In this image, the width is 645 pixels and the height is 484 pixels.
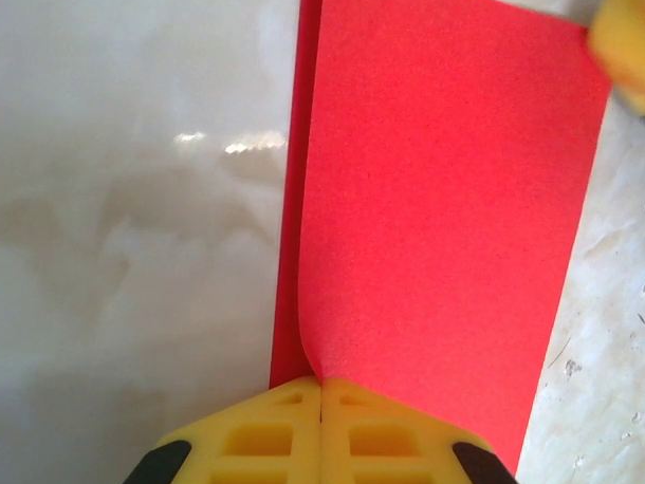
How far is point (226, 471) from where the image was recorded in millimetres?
57

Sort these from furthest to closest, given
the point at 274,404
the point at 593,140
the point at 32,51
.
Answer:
the point at 593,140
the point at 274,404
the point at 32,51

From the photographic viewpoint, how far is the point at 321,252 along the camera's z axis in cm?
8.6

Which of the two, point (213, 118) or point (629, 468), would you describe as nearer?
point (213, 118)

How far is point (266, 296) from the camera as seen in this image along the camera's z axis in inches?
3.22

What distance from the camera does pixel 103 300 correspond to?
2.63 inches

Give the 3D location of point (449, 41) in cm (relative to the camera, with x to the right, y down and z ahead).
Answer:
(2.8, -4.4, 9.1)

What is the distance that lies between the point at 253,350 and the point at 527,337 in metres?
0.092

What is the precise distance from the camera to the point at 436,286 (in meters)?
0.104

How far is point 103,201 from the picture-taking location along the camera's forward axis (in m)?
0.064

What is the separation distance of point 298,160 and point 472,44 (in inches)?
1.97

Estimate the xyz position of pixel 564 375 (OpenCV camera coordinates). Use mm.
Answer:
(88, 49, 151)

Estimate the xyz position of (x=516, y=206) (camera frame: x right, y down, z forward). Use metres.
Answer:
(0.053, -0.010, 0.113)

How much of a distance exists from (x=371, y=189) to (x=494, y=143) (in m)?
0.038

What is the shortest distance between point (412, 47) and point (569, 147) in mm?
63

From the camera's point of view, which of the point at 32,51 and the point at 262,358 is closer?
the point at 32,51

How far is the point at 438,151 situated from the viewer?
96 millimetres

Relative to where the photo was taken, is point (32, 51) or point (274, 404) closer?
point (32, 51)

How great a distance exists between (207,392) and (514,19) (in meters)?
0.108

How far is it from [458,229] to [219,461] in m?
0.075

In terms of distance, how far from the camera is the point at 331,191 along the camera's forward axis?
85 mm

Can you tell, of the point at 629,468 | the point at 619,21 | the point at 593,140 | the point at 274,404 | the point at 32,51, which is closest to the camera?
the point at 32,51

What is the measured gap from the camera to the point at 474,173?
103 mm
